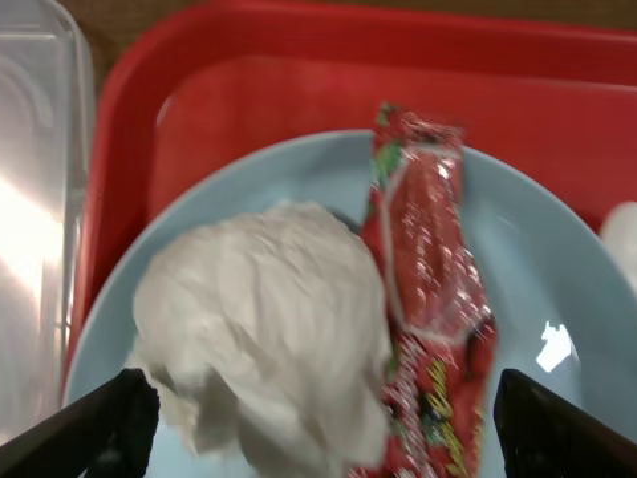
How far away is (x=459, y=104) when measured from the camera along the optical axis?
169 mm

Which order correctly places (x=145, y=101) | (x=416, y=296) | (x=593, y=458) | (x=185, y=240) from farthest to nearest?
(x=145, y=101) > (x=416, y=296) > (x=185, y=240) > (x=593, y=458)

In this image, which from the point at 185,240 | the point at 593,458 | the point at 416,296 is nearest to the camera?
the point at 593,458

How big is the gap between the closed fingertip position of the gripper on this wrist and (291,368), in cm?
1.0

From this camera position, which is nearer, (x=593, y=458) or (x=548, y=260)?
(x=593, y=458)

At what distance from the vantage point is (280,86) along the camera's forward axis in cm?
16.6

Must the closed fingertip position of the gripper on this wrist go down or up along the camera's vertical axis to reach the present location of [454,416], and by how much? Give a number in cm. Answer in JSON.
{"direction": "down", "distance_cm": 2.1}

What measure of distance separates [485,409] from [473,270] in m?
0.052

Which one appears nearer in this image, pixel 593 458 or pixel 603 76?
pixel 593 458

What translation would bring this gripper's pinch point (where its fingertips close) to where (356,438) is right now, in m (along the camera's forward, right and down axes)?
(0.009, 0.008, 0.014)

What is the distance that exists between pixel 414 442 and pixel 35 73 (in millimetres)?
187

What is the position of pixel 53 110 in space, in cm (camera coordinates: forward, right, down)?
(15.8, -9.6, -4.7)

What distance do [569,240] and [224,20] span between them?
146 millimetres

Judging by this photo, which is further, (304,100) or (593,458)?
(304,100)

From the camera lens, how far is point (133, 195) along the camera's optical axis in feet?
0.502

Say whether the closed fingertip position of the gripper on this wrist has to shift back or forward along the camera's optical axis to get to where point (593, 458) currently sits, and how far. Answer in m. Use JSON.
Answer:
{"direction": "back", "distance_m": 0.035}

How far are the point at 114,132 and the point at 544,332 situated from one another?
0.166 m

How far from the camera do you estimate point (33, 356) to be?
5.74 inches

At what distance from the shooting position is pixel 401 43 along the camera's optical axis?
6.45 inches

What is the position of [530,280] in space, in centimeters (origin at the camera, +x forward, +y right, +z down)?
(15.3, 7.6, 1.5)

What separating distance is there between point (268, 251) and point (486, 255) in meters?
0.089

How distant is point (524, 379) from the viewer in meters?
0.084

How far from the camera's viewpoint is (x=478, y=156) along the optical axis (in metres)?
0.146

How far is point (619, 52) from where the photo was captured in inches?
6.47

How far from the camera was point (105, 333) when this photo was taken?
131mm

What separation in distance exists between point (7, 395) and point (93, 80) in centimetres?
11.3

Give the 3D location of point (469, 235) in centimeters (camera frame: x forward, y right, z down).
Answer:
(15.5, 5.5, -0.1)
